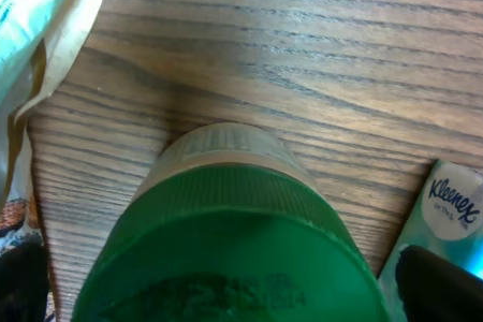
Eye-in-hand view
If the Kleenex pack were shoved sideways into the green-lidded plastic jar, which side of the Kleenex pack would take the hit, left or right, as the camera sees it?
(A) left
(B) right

(A) left

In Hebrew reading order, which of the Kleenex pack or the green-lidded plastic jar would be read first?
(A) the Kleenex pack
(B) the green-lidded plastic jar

(A) the Kleenex pack

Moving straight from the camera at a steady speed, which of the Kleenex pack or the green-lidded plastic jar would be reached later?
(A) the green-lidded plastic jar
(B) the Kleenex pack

(B) the Kleenex pack

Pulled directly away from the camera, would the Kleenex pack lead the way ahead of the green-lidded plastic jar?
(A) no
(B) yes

(B) yes

